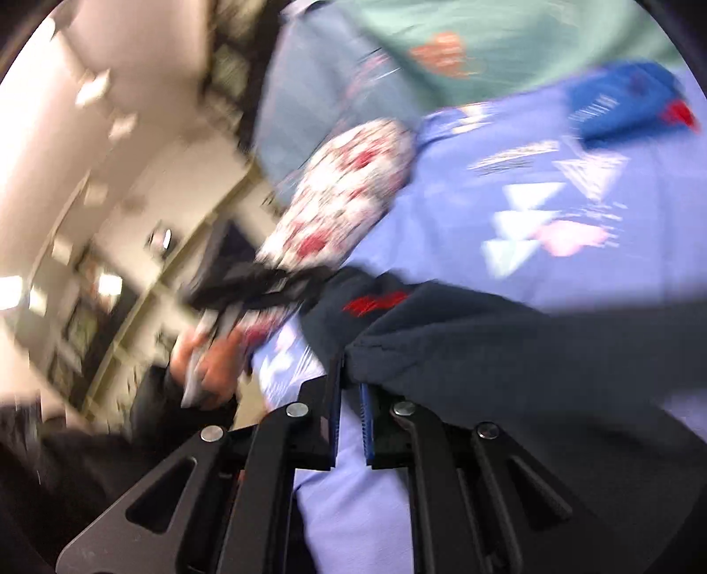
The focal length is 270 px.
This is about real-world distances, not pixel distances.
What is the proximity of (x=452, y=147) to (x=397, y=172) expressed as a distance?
6.50 inches

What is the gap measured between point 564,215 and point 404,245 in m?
0.301

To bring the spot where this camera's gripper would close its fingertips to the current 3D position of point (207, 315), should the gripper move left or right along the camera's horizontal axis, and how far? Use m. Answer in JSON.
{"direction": "left", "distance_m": 0.159}

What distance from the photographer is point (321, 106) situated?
883 mm

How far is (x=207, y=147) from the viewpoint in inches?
78.73

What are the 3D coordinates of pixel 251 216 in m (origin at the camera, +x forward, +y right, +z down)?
(2.233, -0.867, -0.642)

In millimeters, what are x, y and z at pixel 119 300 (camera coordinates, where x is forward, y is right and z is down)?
(1812, -2096, 104)

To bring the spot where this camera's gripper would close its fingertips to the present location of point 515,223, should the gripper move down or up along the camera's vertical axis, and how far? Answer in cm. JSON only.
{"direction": "up", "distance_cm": 12.3}

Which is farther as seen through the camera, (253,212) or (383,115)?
(253,212)

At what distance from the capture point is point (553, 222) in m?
0.253

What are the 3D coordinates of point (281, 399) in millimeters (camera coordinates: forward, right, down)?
(444, -121, 196)

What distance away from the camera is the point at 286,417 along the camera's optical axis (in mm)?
74

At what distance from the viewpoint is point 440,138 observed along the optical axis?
60.2cm

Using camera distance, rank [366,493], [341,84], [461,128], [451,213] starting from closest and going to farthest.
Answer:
[366,493] → [451,213] → [461,128] → [341,84]

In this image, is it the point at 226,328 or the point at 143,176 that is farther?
the point at 143,176

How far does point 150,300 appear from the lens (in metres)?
1.904

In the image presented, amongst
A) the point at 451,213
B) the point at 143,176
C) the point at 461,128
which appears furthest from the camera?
the point at 143,176

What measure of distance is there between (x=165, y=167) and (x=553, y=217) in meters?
2.704

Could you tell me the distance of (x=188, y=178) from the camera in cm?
197.7

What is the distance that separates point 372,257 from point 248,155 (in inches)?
78.92

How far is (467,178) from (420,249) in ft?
0.553

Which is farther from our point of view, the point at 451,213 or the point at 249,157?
the point at 249,157

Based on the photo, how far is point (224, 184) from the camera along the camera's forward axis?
2.096m

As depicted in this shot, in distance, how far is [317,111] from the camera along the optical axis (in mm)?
917

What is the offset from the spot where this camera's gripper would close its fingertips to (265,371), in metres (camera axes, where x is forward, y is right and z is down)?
(0.444, -0.192, 0.149)

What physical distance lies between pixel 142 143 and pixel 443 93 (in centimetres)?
236.9

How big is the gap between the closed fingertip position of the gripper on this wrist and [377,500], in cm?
16.7
